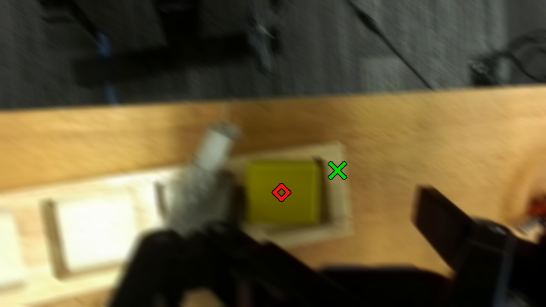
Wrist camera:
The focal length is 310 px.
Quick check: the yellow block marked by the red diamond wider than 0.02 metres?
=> Yes
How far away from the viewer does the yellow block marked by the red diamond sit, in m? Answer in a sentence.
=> Measured from the camera, the yellow block marked by the red diamond is 0.14 metres away.
